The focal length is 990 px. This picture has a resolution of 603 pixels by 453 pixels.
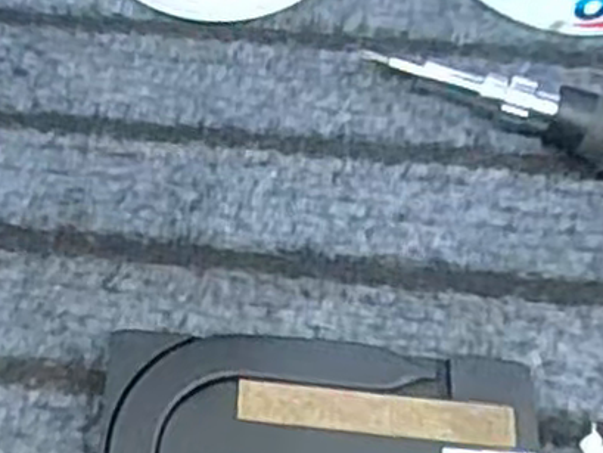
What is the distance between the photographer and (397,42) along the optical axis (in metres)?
0.29

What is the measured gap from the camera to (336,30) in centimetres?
28.7

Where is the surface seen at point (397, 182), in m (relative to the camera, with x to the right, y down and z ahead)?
(0.023, -0.012, 0.266)

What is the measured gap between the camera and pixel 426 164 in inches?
10.63

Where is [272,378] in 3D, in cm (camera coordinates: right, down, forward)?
(-0.7, 3.5, 22.7)

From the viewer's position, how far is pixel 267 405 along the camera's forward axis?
224 millimetres

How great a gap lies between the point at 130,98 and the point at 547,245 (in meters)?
0.11

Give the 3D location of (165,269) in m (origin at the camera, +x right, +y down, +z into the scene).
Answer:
(-0.034, 0.011, 0.246)

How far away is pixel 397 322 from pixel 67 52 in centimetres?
11.6

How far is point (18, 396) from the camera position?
226 millimetres

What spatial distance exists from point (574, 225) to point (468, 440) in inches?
2.76

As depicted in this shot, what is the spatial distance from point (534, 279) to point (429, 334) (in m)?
0.03

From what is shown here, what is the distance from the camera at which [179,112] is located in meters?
0.27

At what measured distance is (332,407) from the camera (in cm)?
22.5

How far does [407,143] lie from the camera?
273mm

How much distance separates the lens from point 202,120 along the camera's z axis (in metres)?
0.27
